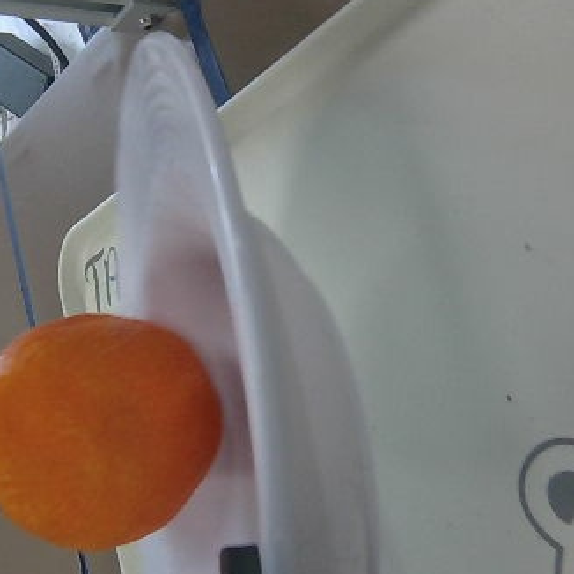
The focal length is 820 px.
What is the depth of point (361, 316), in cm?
30.0
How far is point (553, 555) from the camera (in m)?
0.249
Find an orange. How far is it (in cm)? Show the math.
Pixel: (97, 414)
Edges: (97, 316), (97, 548)
Span in the image = 548 - 316 = 232 px
Physical span ≈ 6.2 cm
Distance from the camera = focal length * physical span / span in the image = 820 * 6.2 / 232 = 21.9 cm
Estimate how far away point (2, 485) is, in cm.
20.9
